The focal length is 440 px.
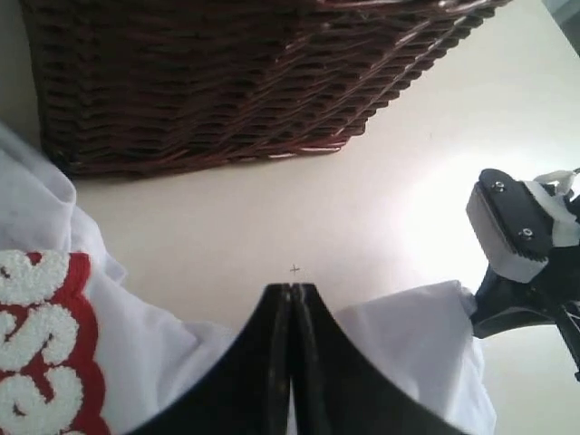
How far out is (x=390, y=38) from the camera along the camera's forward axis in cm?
26.5

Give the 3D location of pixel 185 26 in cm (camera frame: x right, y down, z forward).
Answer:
(-4.4, -7.3, 19.3)

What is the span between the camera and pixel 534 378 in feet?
1.45

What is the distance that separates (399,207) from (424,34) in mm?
201

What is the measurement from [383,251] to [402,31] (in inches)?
8.53

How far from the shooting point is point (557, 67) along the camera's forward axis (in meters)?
0.73

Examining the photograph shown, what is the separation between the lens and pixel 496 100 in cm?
60.9

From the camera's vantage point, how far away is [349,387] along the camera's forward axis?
7.1 centimetres

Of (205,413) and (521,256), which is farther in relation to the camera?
(521,256)

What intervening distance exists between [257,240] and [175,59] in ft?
0.60

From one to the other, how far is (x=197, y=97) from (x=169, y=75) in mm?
28

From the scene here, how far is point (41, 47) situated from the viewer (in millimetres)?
200

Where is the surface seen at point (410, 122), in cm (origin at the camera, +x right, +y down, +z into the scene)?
(13.9, -8.5, 51.0)

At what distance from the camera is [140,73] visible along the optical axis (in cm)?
21.7

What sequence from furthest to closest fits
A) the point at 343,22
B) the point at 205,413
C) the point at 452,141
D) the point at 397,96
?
the point at 452,141, the point at 397,96, the point at 343,22, the point at 205,413

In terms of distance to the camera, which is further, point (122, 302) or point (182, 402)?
point (122, 302)

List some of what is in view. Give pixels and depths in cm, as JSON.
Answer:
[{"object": "shirt", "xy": [137, 354], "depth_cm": 26.1}, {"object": "basket", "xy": [227, 82], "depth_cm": 24.4}]

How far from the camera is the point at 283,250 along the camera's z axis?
0.37m
